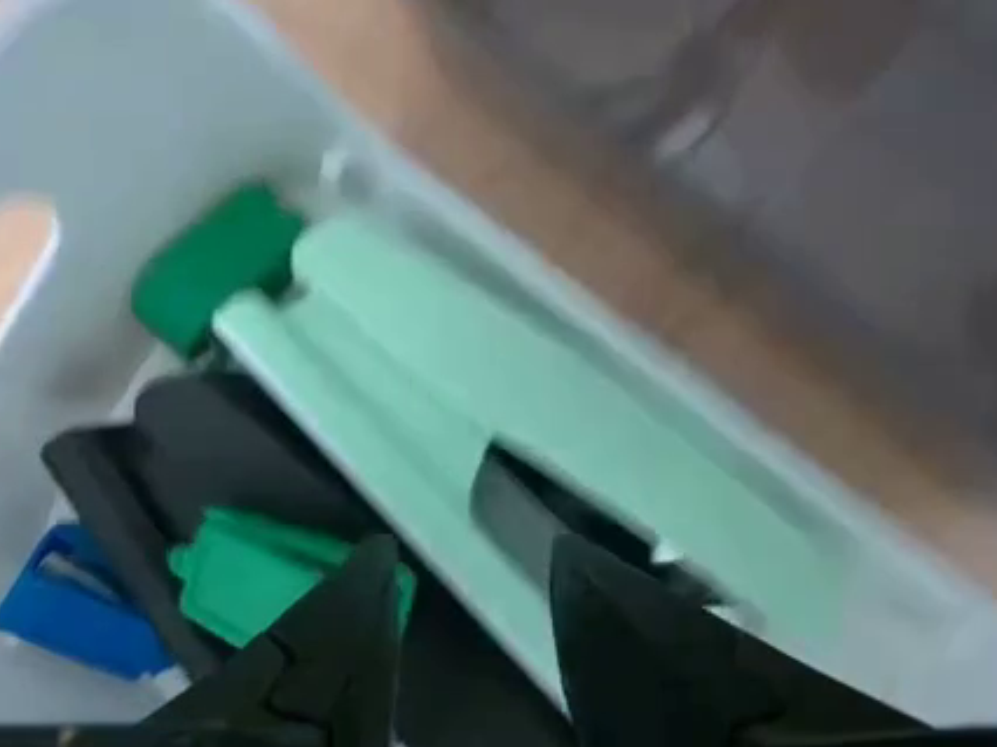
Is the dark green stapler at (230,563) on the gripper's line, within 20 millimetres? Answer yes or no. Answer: No
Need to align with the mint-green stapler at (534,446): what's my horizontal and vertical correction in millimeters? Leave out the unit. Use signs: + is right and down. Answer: 12, -10
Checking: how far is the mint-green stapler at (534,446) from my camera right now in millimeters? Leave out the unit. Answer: 124
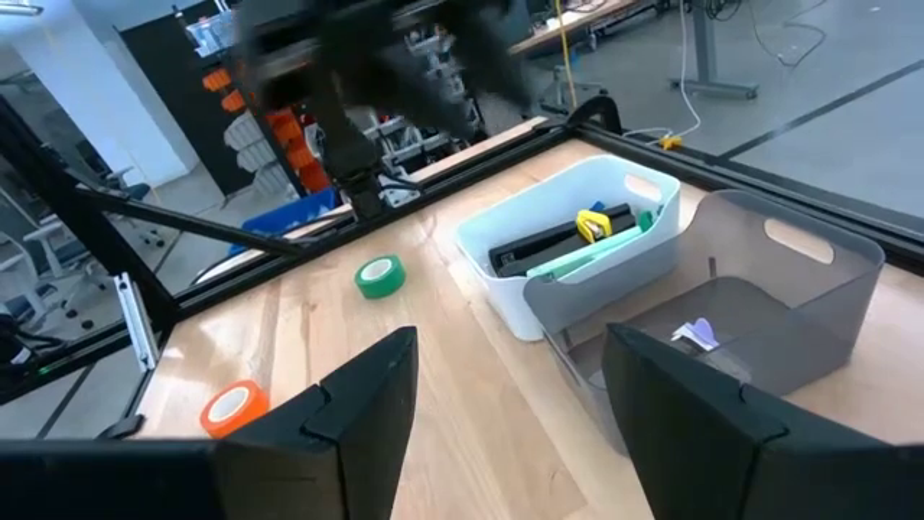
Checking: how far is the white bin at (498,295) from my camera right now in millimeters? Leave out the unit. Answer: 409
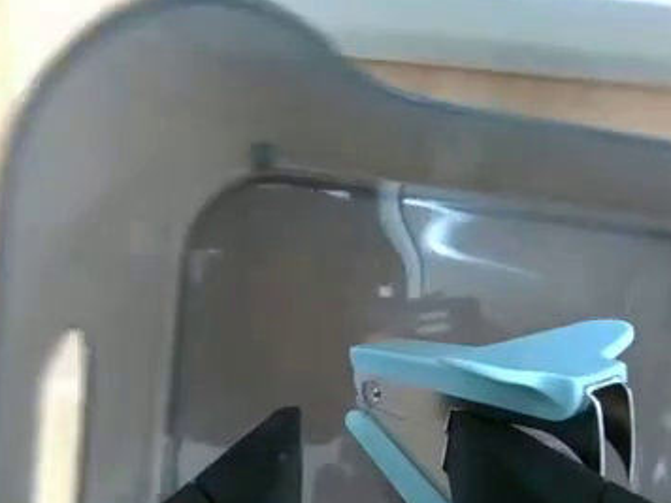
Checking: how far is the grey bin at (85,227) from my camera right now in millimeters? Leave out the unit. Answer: 142
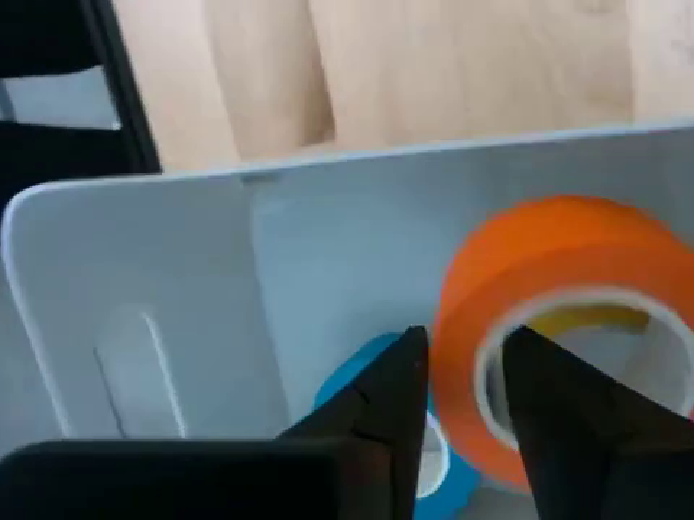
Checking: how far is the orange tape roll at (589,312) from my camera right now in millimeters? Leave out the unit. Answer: 102
